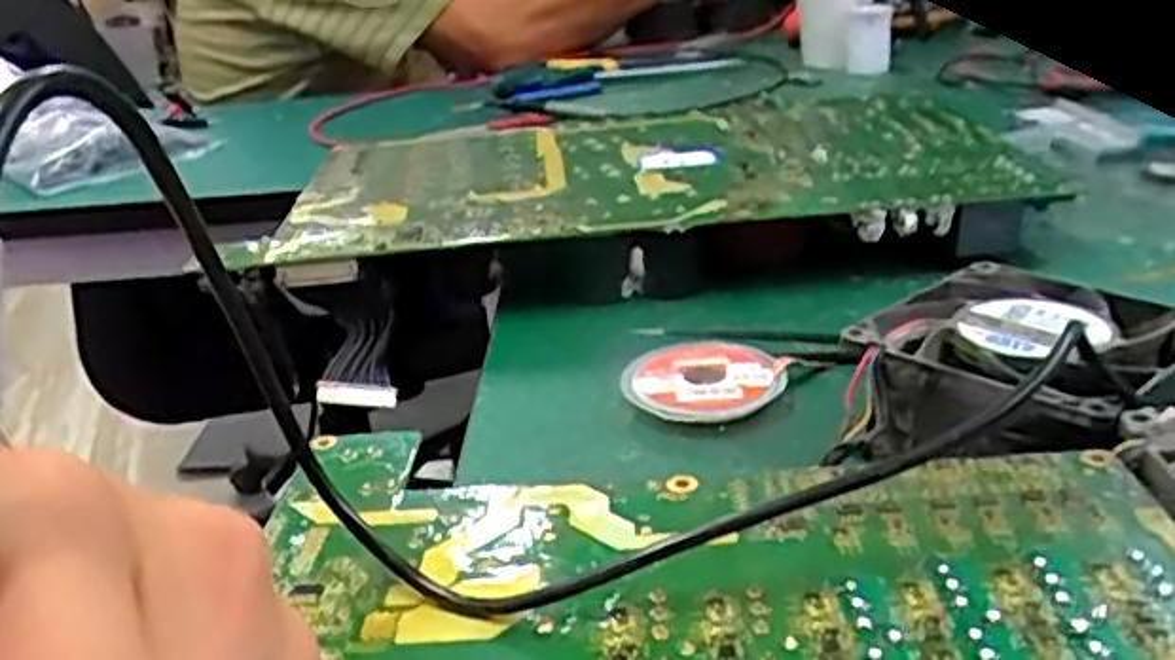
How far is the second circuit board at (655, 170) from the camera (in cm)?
53.2
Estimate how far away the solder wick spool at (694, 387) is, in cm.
35.8
